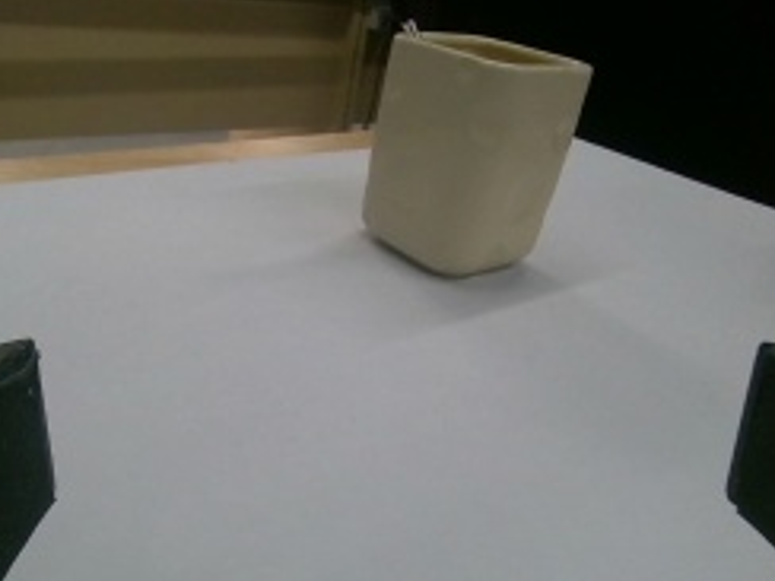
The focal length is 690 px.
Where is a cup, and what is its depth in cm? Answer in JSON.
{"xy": [468, 150], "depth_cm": 32.2}
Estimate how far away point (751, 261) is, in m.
0.450
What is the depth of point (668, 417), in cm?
28.0
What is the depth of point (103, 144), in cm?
163.9
